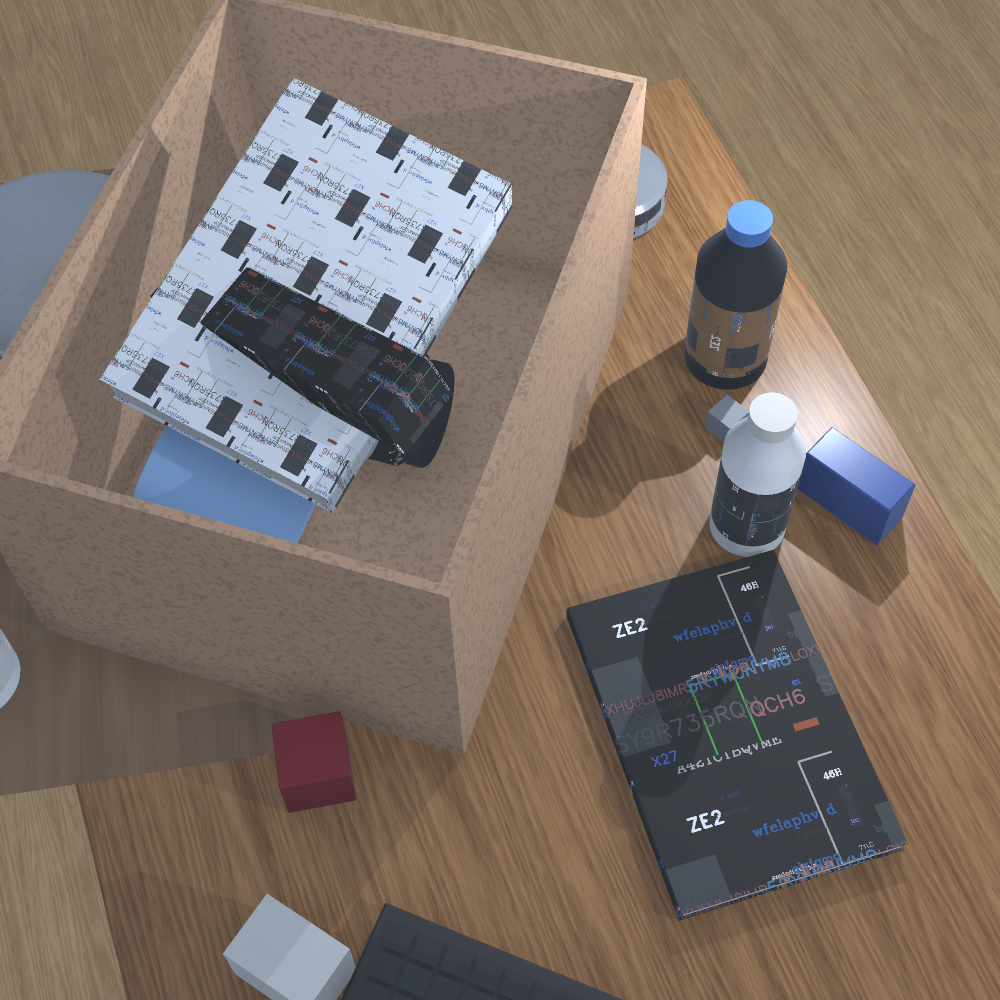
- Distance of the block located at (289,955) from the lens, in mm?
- 911 mm.
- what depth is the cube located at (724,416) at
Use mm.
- 1130 mm.
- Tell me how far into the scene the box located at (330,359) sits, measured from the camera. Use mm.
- 909 mm.
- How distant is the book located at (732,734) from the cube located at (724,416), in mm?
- 241 mm.
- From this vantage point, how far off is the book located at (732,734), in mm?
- 1013 mm.
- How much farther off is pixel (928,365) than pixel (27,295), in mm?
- 694 mm.
